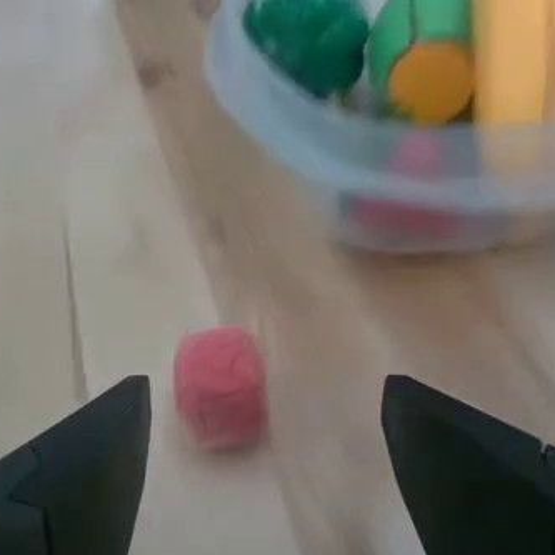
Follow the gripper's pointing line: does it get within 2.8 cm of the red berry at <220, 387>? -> yes
